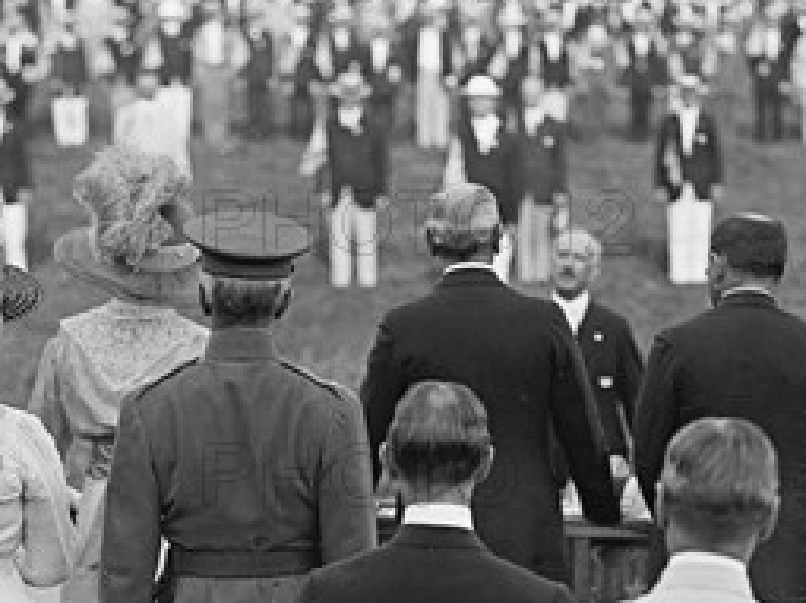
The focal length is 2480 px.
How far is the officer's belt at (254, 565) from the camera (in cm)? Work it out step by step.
Edges: (168, 563), (321, 564)
Real span ≈ 33.3 cm
Span in pixels = √((321 - 168)² + (564 - 563)²) = 153 px
Distance = focal length × real span / span in pixels = 2480 × 33.3 / 153 = 539.8 cm
